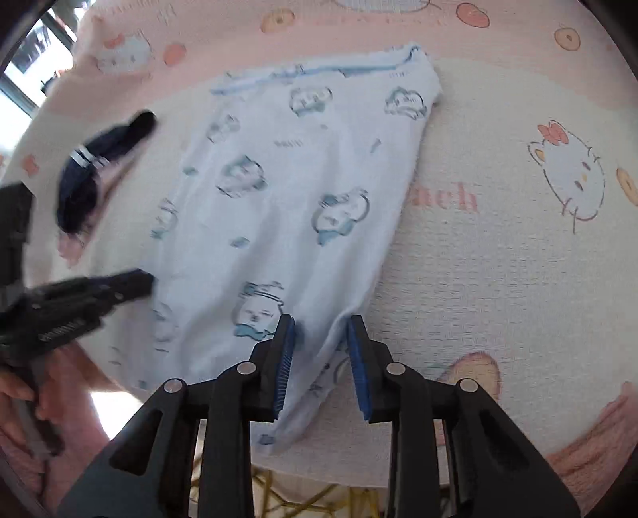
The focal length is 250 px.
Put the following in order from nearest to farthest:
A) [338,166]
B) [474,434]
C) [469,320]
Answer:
[474,434] → [469,320] → [338,166]

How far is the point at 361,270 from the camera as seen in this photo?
12.7cm

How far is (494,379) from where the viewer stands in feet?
0.32

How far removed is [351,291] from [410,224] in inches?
2.02

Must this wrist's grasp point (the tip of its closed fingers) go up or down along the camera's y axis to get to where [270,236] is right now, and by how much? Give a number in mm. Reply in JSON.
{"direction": "up", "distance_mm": 53}

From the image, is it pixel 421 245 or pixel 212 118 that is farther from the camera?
pixel 212 118

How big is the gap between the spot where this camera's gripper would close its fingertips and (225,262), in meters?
0.07

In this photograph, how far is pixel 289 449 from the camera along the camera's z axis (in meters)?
0.11

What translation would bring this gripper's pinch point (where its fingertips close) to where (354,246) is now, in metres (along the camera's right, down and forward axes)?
(0.019, -0.046, 0.003)

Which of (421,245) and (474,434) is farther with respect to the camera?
(421,245)

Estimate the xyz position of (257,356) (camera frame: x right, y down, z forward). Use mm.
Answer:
(-24, 36, 89)

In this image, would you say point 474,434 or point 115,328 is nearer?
point 474,434

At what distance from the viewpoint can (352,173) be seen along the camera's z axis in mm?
148

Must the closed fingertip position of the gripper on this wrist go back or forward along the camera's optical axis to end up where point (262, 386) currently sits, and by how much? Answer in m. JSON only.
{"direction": "back", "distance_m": 0.055}

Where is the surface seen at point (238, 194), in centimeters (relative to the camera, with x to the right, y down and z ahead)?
(-5.6, -5.0, 16.3)

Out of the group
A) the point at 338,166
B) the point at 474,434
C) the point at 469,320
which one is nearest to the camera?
the point at 474,434

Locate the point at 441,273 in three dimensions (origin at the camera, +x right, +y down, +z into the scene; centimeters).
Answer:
(6.6, 0.5, 12.0)

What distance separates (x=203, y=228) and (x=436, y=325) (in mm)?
161

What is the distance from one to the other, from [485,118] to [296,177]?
6.61 inches

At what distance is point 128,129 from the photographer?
0.23m

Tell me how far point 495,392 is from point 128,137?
46.5 centimetres

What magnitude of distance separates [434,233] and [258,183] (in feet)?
0.39

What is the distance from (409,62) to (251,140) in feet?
0.57

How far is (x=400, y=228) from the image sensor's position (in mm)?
132

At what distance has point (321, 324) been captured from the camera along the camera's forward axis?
0.404 ft

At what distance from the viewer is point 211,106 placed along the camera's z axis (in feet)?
0.71

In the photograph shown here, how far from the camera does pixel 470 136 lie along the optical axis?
0.459 feet
